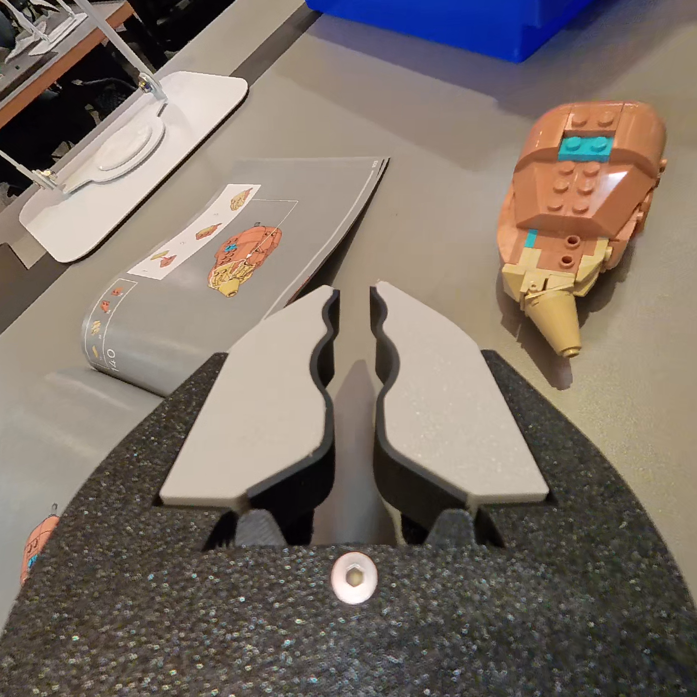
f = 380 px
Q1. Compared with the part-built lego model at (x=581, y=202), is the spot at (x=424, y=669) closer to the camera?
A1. yep

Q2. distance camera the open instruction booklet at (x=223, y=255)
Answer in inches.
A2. 9 inches

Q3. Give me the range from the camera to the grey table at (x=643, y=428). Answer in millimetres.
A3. 129 millimetres

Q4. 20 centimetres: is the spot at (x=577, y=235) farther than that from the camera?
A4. nope

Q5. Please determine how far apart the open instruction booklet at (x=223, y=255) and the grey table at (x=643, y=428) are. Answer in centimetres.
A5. 21 centimetres

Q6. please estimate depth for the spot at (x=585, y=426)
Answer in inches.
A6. 5 inches

